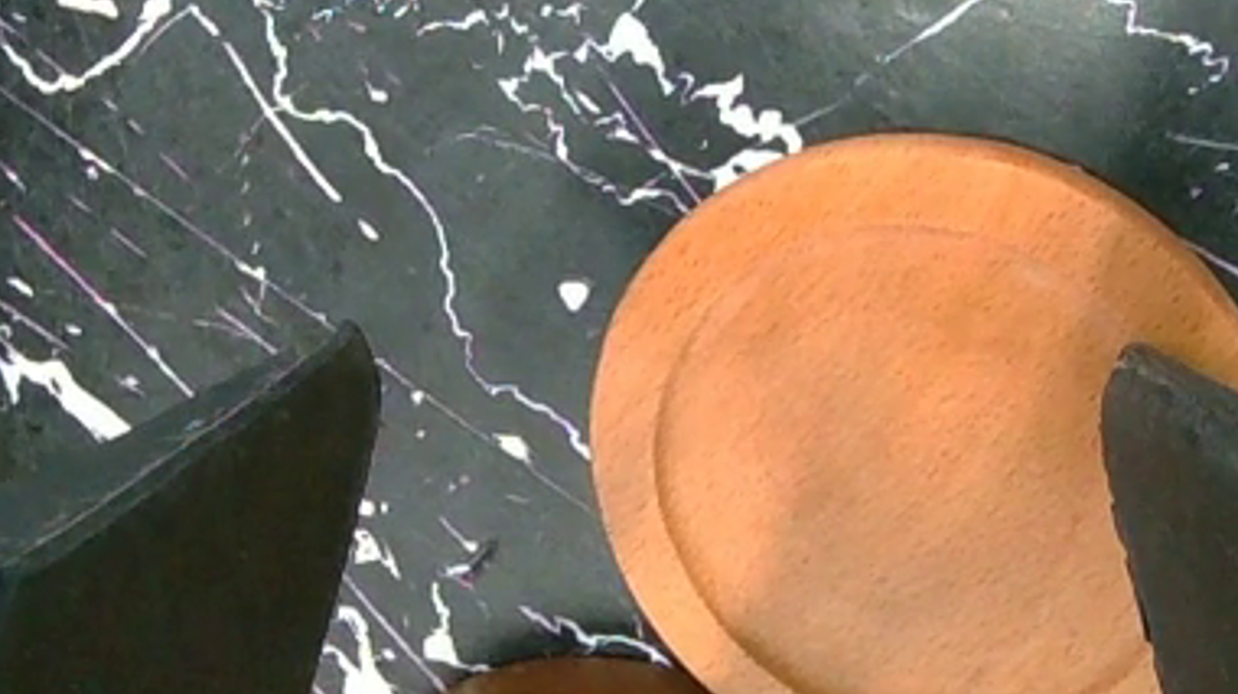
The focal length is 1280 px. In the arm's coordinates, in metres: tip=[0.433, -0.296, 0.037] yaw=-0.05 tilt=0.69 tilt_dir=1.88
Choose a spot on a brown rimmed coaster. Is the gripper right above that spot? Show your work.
Brown rimmed coaster: pixel (855, 493)
Going straight down, the gripper lands at: (769, 327)
Gap right in the image ~ 0.012 m
Gap up in the image ~ -0.021 m
Image right, in the arm's axes = (cos(yaw), sin(yaw)) = (cos(-0.05), sin(-0.05)) = (0.999, -0.050)
Image up, in the arm's axes = (-sin(yaw), cos(yaw)) = (0.050, 0.999)
Move = gap right * image right + gap up * image up = 0.012 * (0.999, -0.050) + (-0.021) * (0.050, 0.999) = (0.011, -0.022) m
Goal = tip + move = (0.433, -0.296) + (0.011, -0.022) = (0.444, -0.318) m
Distance to move = sqrt(0.011**2 + (-0.022)**2) = 0.025 m
Lined up (within 0.02 m)? 0.025 >= 0.02, so no
